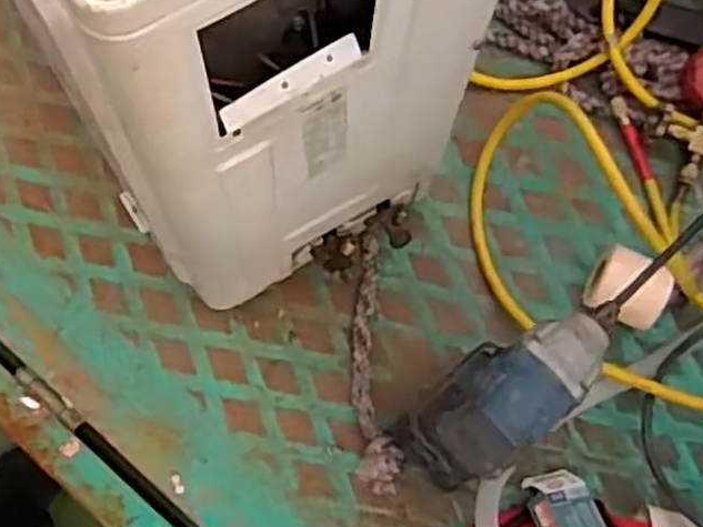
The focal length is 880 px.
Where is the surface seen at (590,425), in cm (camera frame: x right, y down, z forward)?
(22.2, 15.1, 84.2)

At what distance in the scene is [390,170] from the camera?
2.323ft

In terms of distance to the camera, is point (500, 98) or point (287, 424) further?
point (500, 98)

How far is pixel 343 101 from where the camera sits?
523 mm

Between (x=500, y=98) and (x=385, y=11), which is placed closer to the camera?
(x=385, y=11)

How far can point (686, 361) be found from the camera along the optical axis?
2.792ft

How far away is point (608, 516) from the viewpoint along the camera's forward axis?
2.585ft

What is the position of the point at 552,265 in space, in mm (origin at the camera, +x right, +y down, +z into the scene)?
(196, 2, 877)

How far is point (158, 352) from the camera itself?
828 mm

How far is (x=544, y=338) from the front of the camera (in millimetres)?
591

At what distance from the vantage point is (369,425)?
2.681 ft

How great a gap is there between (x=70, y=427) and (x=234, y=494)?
168mm

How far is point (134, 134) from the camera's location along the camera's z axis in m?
0.456

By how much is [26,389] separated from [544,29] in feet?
2.099

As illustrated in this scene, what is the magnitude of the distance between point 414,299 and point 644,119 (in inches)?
11.98

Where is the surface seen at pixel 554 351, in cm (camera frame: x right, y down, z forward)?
(13.2, 5.7, 58.5)

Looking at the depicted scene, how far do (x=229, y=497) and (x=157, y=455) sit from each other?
77 mm

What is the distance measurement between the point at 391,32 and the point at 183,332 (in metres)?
0.438

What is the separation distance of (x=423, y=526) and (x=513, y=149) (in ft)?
1.262

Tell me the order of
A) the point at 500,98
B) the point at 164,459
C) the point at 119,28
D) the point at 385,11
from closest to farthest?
the point at 119,28 < the point at 385,11 < the point at 164,459 < the point at 500,98

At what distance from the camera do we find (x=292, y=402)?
82.7cm

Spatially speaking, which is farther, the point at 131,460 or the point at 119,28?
the point at 131,460

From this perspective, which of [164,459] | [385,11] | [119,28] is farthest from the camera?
[164,459]
